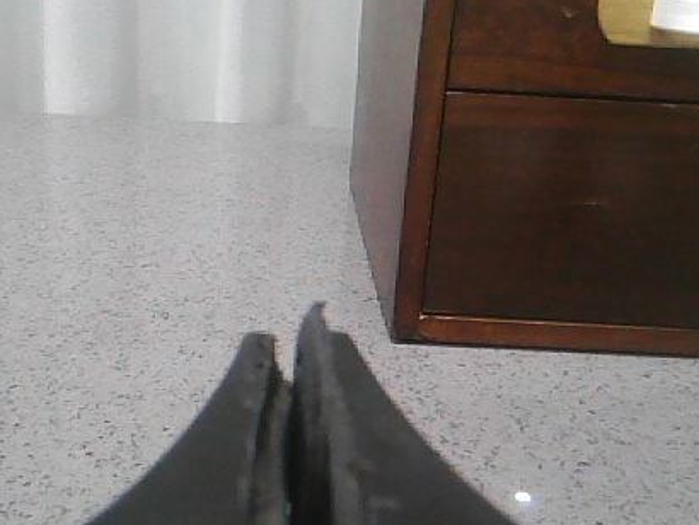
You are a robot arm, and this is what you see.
- the drawer near (x=606, y=208) depth estimate (mm): 363
- range to the spot at (x=514, y=169) (mm): 353
- the spot at (x=132, y=447) z distance from camera (mm): 293
- sensor-to-spot at (x=619, y=104) distance (mm): 346
- range to the spot at (x=445, y=203) (mm): 358
- depth to the spot at (x=363, y=266) (mm): 465
- distance the spot at (x=132, y=447) to the drawer near (x=606, y=208) (mm): 215
- the spot at (x=493, y=167) distance from lens (mm): 353
